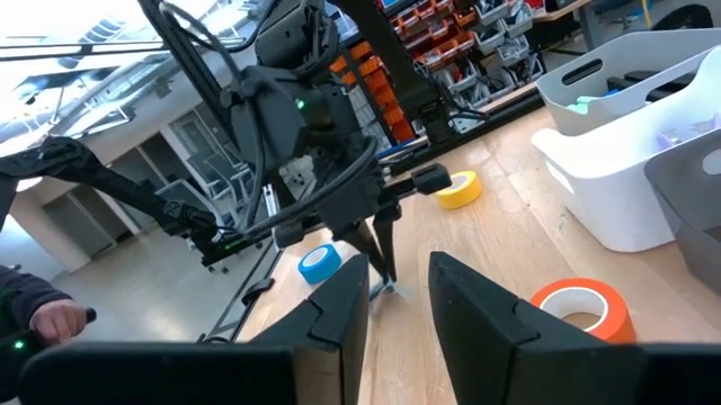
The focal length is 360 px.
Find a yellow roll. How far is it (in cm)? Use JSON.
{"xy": [456, 196], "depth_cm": 49.1}
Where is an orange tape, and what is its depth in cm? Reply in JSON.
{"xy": [571, 296], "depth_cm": 26.2}
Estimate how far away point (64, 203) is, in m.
4.25
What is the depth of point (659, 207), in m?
0.26
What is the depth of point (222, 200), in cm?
373.6
